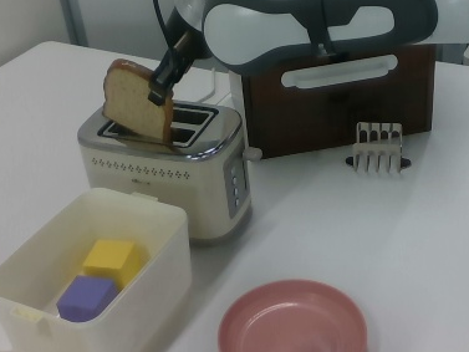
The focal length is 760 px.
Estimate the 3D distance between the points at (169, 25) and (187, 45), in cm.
3.6
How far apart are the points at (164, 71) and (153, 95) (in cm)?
8.7
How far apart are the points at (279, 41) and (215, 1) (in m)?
0.08
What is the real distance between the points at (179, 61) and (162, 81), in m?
0.03
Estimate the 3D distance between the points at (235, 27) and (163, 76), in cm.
23.4
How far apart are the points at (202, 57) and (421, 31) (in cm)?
35.7
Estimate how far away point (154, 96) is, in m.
1.06
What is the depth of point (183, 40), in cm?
95.1
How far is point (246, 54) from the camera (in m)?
0.78
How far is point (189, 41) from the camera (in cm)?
95.0
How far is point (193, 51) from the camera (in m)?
0.96
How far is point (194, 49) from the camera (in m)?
0.96
